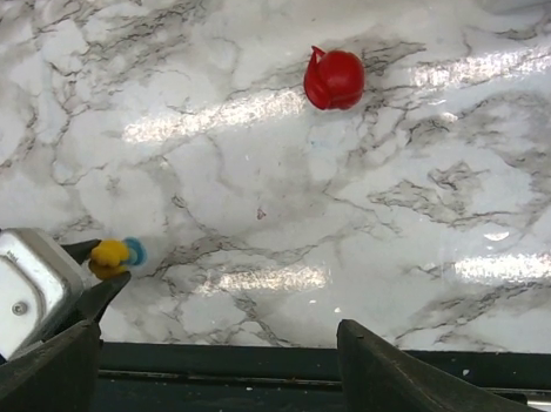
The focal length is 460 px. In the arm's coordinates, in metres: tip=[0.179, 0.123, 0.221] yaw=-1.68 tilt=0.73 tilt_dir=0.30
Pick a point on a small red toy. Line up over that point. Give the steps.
Small red toy: pixel (335, 74)
Where the gripper would land: (323, 239)
Offset right in the picture ≈ 0.013 m
Offset up in the picture ≈ 0.106 m
Picture right, in the arm's axes = (cos(yaw), sin(yaw)) = (cos(-1.68), sin(-1.68)) = (-0.109, -0.994)
Picture up, in the arm's axes = (-sin(yaw), cos(yaw)) = (0.994, -0.109)
Move = offset right · picture right + offset up · picture up = 0.013 · (-0.109, -0.994) + 0.106 · (0.994, -0.109) = (0.104, -0.024) m
New position = tip + move = (0.179, 0.123) + (0.104, -0.024) = (0.283, 0.099) m
Distance to move = √(0.104² + (-0.024)²) = 0.107 m
Lined up already (within 0.02 m)? 0.107 ≥ 0.02, so no
